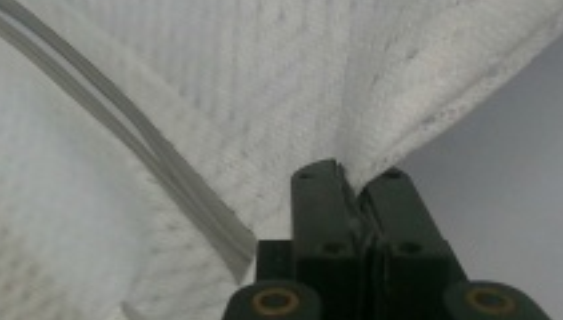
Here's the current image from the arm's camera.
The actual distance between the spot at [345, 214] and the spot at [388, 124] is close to 29 mm.
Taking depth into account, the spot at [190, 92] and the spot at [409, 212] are 104 mm apart.
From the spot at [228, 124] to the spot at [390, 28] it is 56 mm.
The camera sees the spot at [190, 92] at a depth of 178 mm.
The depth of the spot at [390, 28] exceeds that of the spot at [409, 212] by 48 mm.
